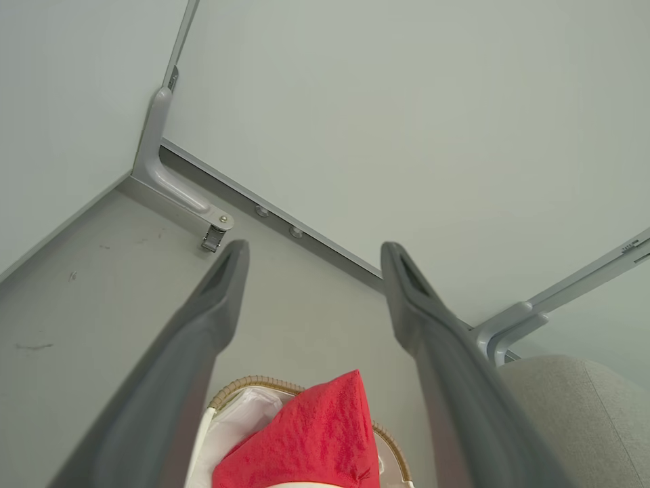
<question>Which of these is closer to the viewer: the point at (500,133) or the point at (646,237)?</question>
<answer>the point at (500,133)</answer>
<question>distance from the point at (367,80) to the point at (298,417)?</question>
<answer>51.8 cm</answer>
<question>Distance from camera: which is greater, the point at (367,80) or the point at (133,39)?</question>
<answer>the point at (367,80)</answer>
